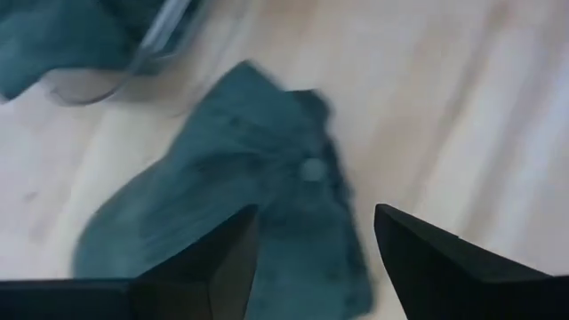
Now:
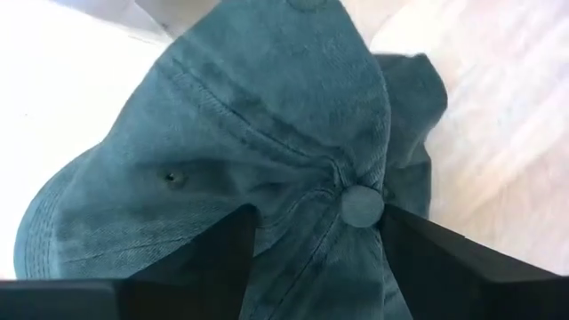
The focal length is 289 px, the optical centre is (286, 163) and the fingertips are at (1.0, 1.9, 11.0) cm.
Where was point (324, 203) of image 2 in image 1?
[290, 171]
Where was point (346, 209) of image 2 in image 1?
[304, 172]
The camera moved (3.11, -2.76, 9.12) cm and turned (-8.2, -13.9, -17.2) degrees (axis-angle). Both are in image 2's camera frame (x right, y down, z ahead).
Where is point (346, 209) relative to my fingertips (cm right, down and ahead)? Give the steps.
In image 1: (304, 172)
Lens distortion: small
Corrected for the turn = (304, 172) rotated by (8.2, 13.9, 17.2) degrees = (379, 146)
Shift in y = 146 − 209 = -63 px
Pixels from centre = 146 − 163 = -17 px
Depth = (focal length × move down − pixels from centre × move ahead) ÷ shift = (289 × (-2.76) − (-17) × 9.12) ÷ (-63) = (-797.64 − (-155.04)) ÷ (-63) = -642.6 ÷ (-63) = 10.2 cm
Right of the camera = (x − centre x) × depth ÷ focal length = (346 − 286) × 10.2 ÷ 289 = 2.1 cm
Down from the camera = (y − centre y) × depth ÷ focal length = (209 − 163) × 10.2 ÷ 289 = 1.6 cm
Offset = (right, down, depth) − fingertips = (2.1, 1.6, 10.2) − (1.0, 1.9, 11.0) = (1.1, -0.3, -0.8) cm
Would the fingertips close on that exact spot? yes
